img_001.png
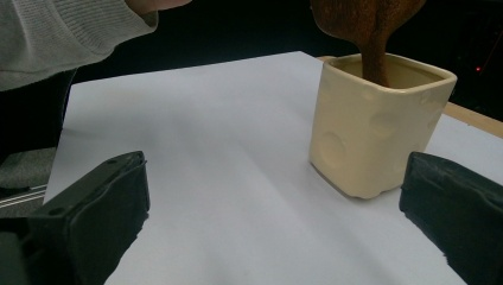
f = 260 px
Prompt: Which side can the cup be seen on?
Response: right

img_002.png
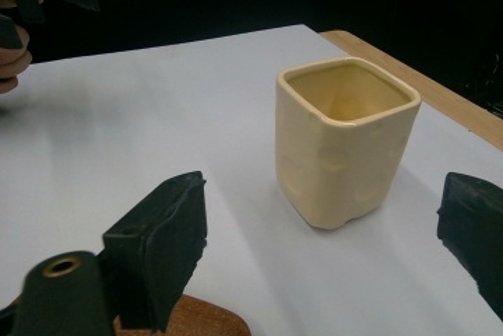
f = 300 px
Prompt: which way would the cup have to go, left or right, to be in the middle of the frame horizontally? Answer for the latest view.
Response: left

